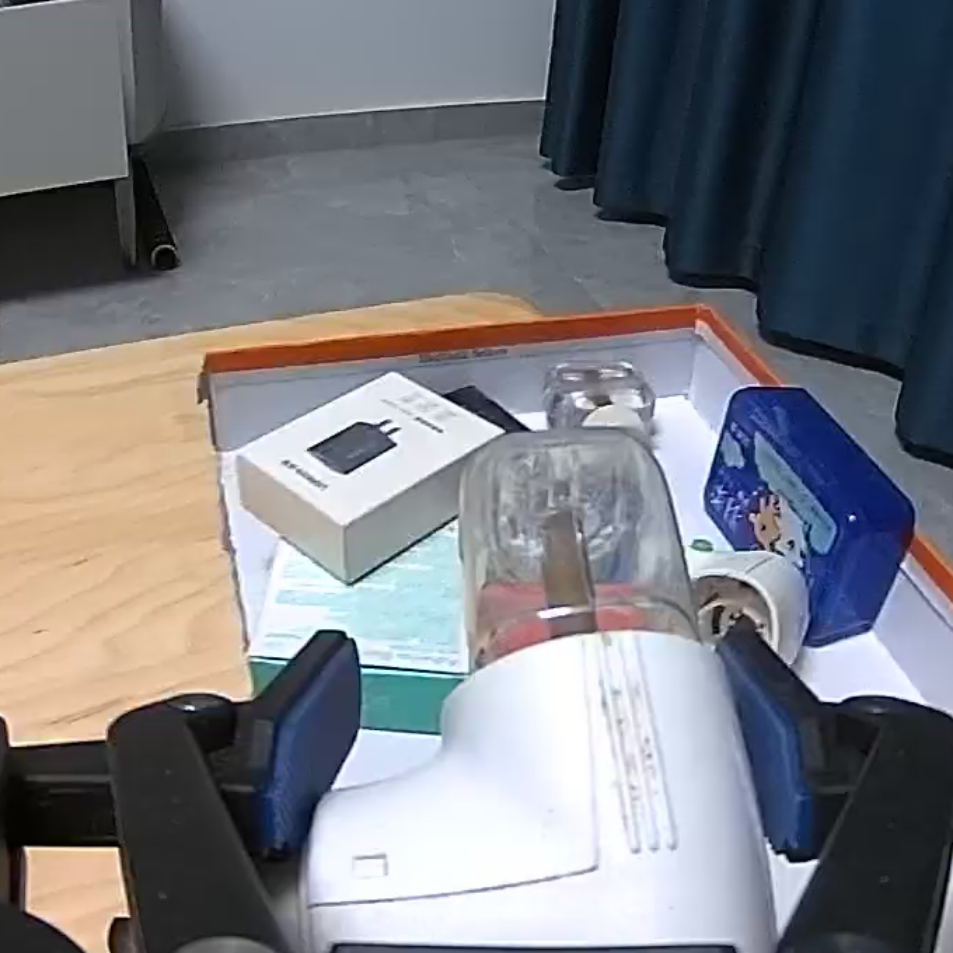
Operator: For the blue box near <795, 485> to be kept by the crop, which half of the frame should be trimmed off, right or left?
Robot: left
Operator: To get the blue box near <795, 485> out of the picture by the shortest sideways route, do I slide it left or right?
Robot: right
